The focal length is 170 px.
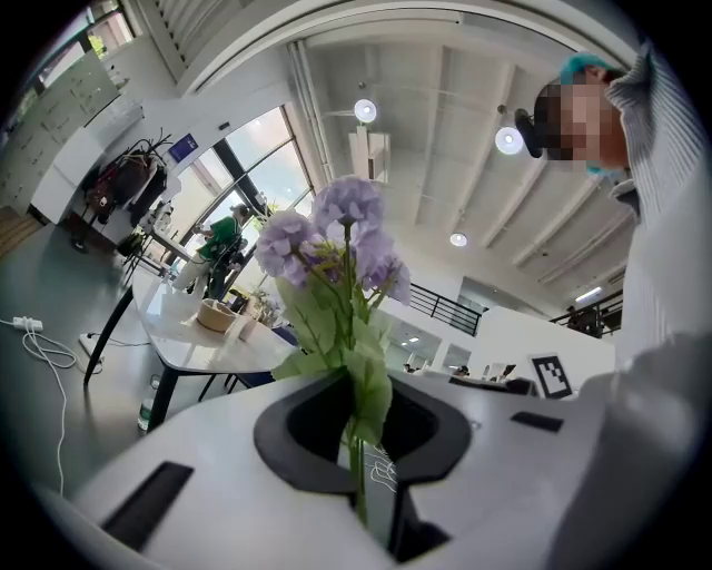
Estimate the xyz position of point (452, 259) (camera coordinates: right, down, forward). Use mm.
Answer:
(3680, -924, 5751)

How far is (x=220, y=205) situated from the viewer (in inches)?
110.96

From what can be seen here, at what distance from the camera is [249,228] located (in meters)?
3.679

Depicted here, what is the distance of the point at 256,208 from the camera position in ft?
11.750

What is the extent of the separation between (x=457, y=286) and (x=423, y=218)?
9.273 feet

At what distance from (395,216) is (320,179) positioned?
10.603 feet

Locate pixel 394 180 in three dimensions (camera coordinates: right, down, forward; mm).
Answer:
(1353, -3464, 5026)

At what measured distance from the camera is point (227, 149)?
7.476 ft

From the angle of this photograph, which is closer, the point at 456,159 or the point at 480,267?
the point at 456,159

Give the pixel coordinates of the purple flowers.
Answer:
(333, 241)

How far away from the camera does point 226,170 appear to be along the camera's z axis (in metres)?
2.543

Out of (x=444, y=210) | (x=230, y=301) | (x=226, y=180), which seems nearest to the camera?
(x=226, y=180)

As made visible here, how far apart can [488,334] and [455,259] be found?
2.912 metres

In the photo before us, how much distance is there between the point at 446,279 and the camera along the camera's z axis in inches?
217.97

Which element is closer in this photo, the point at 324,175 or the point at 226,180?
the point at 226,180

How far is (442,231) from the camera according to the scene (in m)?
5.936

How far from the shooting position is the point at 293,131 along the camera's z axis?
328.0cm

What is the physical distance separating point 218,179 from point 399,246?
19.012 feet
